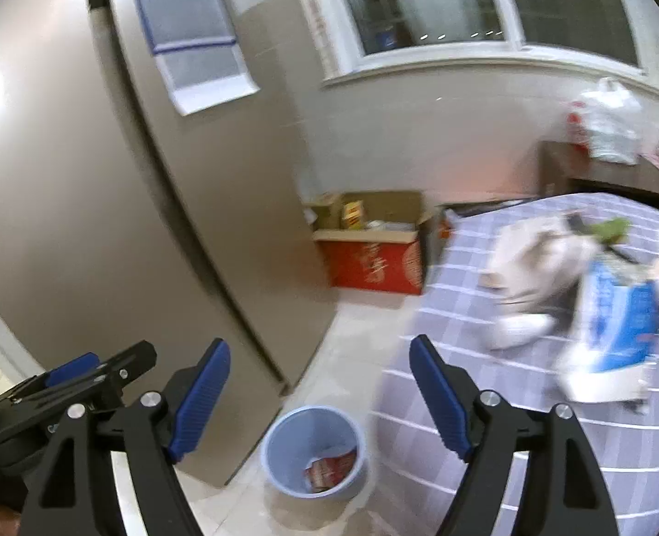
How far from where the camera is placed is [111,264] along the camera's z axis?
418mm

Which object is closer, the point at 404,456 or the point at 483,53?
the point at 404,456

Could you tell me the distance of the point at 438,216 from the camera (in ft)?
3.695

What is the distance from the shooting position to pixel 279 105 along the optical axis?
1.160m

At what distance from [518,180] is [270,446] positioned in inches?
48.26

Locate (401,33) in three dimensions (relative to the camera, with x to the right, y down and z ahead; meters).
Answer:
(0.322, -0.996, 0.871)

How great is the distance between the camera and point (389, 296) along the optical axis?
1268 mm

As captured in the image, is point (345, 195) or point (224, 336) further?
point (345, 195)

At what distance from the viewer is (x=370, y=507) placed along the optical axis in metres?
0.582

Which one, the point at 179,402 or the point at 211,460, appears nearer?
the point at 179,402

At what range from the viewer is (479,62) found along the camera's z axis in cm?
69.2

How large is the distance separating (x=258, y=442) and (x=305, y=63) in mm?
1491

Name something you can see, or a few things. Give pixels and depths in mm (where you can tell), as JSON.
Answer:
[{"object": "white plastic bag", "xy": [607, 120]}, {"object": "dark wooden cabinet", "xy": [593, 180]}, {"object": "table", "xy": [424, 450], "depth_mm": 144}]

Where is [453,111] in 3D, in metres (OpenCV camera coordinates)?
(0.470, -0.583, 0.871)

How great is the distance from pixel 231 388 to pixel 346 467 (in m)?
0.404

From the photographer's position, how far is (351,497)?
612 millimetres

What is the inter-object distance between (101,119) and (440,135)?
108.1cm

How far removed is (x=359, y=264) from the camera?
1.244 m
